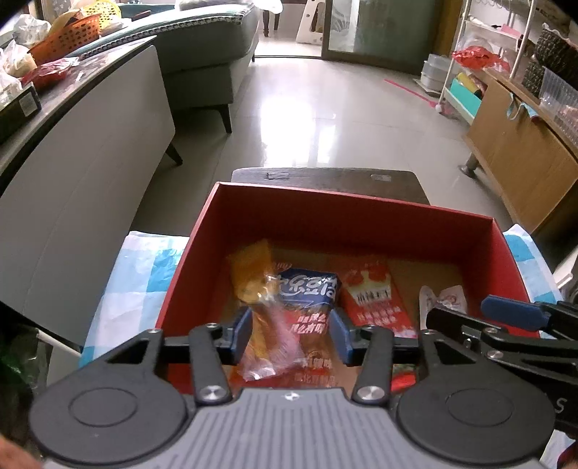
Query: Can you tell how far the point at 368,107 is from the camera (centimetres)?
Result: I'd estimate 95.6 cm.
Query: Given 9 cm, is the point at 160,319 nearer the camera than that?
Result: no
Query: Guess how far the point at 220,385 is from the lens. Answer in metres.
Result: I'd estimate 0.065 m.
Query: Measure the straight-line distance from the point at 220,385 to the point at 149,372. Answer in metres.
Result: Around 0.023 m, point to point.
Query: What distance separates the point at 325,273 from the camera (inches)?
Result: Estimated at 8.8 in.
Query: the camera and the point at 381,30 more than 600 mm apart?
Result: yes
